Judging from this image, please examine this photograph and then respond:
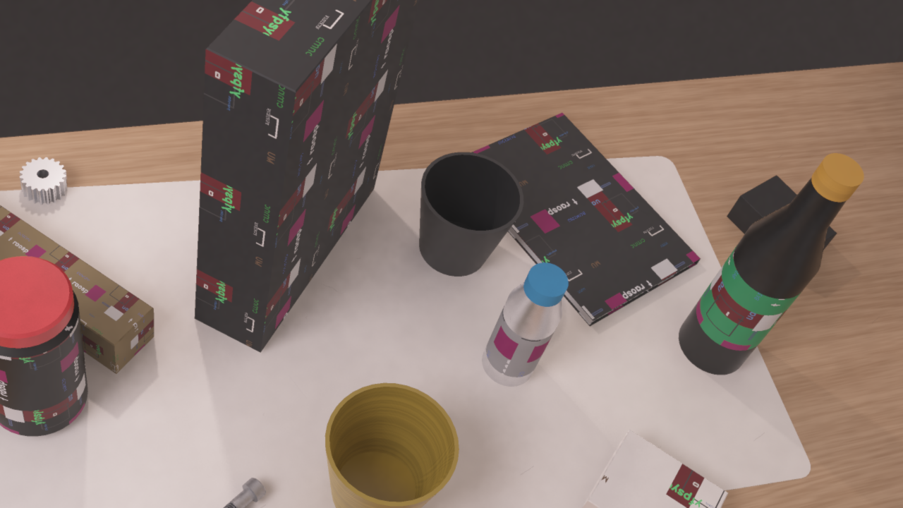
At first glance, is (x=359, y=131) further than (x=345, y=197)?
No

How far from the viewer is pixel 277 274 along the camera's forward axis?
2.538 feet

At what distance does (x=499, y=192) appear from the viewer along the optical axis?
0.91 meters

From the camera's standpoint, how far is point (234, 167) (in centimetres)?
68.9

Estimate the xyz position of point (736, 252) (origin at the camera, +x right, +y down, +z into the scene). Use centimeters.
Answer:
(21.8, -0.1, 83.9)

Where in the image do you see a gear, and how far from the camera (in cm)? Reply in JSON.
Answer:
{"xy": [43, 180], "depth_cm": 87.1}

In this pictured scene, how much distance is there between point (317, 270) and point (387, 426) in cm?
16.8

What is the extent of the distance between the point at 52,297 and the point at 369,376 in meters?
0.26

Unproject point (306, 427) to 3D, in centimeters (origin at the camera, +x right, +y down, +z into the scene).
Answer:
(-10.7, 12.8, 81.1)

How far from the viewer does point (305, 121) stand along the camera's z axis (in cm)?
66.2

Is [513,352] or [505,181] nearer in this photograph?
[513,352]

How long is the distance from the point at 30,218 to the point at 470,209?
14.07 inches

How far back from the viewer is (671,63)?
2289mm

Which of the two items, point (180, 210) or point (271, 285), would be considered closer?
point (271, 285)

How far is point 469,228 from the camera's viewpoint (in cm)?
95.1

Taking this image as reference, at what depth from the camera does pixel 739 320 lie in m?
0.86

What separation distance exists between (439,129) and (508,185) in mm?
144

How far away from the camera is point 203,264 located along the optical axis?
0.79 meters
